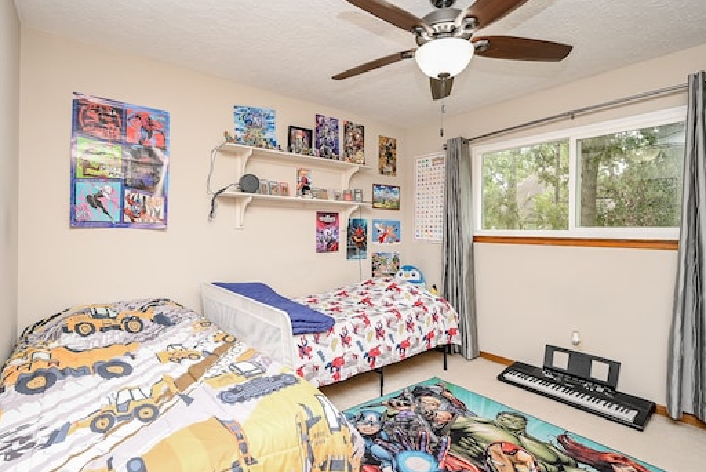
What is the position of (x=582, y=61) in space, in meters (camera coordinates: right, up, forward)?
(1.56, 1.19, 2.47)

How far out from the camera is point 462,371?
10.2ft

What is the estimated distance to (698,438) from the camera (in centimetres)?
216

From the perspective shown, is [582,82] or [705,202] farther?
[582,82]

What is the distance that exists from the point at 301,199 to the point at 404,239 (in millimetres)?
1469

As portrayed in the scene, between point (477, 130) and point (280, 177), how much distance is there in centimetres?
190

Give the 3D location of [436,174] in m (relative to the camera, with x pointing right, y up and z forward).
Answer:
(0.86, 0.64, 3.76)

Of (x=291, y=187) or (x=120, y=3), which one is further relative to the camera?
(x=291, y=187)

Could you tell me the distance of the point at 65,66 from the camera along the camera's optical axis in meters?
2.17

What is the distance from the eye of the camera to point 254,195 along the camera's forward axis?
278cm

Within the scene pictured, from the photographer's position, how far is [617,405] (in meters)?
2.42

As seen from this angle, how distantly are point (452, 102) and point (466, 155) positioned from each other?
0.50m

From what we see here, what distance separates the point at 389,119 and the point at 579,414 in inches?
116

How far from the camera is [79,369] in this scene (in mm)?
1520

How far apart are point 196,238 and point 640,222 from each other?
3.20m

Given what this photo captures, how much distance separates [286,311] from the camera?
2.15m

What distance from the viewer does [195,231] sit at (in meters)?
2.68

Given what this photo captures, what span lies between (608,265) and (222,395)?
2716 mm

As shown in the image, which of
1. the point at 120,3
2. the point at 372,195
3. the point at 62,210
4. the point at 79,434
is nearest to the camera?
the point at 79,434

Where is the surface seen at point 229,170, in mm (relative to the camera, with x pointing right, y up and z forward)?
(-977, 519, 2842)

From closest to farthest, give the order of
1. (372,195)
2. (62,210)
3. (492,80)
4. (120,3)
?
(120,3) < (62,210) < (492,80) < (372,195)

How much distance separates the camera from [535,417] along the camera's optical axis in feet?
7.71

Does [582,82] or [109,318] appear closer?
[109,318]
